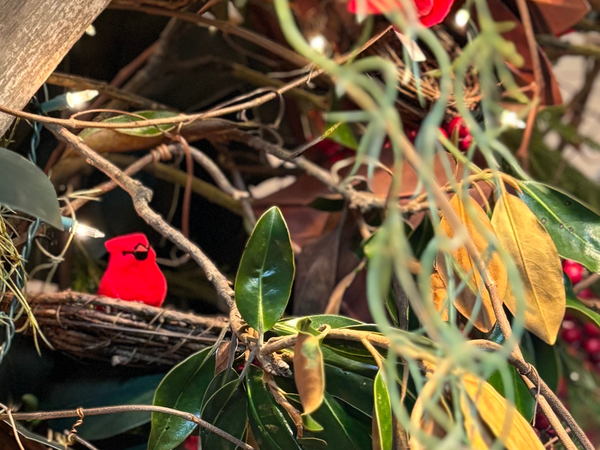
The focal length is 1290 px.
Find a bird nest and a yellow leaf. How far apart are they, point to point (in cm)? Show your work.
Bird nest: at (121, 330), depth ≈ 89.3 cm
Yellow leaf: at (531, 265), depth ≈ 81.9 cm
Offset in the image plane ≈ 26.6 cm
Depth offset = 89.3 − 81.9 = 7.4 cm
Distance = √(offset in the image plane² + depth offset²) = √(26.6² + 7.4²) = 27.6 cm
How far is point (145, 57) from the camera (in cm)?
117.0
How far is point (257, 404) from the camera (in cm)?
78.9
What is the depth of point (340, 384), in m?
0.780
